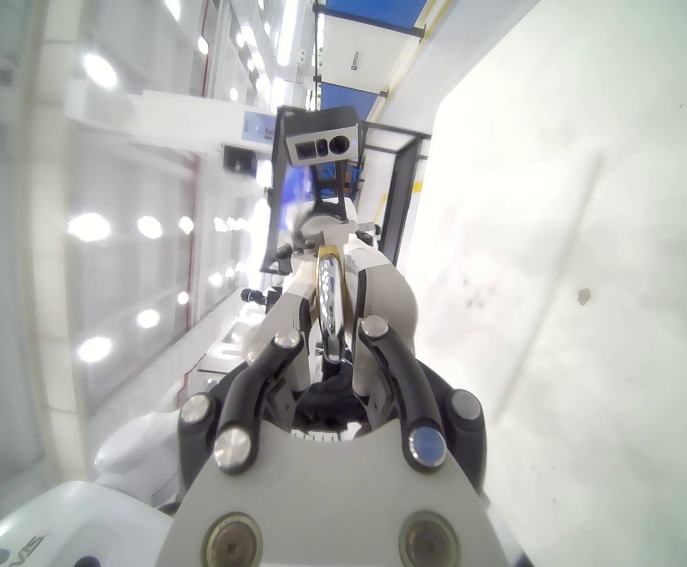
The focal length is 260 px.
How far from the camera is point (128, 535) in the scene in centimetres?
23.3

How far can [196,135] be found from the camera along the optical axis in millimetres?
3662

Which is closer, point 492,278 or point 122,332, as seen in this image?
point 492,278

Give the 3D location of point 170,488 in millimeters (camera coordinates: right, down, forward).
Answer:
(-285, 353, 393)

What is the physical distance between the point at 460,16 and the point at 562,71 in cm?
274.9

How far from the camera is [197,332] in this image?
5.245 metres

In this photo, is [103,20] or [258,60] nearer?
[103,20]

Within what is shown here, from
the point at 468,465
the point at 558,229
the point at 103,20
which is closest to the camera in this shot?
the point at 468,465

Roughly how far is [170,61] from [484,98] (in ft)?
16.673

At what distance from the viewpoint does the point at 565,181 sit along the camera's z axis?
0.243 metres

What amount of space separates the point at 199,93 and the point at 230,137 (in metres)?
1.334

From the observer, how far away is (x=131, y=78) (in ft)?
9.933

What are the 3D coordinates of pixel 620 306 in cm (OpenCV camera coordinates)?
(20.9, 2.6, 18.3)

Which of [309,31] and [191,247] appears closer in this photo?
[309,31]

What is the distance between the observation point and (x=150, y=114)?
336.1 cm

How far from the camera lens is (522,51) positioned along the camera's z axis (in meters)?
0.315

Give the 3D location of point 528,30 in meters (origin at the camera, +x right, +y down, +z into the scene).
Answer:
(0.237, -0.312, 0.304)

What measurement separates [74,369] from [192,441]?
4.258m

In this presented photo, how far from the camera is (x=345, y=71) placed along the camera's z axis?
13.313 ft

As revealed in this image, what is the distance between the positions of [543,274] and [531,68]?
0.259 meters

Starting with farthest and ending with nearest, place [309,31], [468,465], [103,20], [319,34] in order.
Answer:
[309,31] → [319,34] → [103,20] → [468,465]

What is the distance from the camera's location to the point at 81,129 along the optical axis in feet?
8.735

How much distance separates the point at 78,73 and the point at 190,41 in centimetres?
218.6
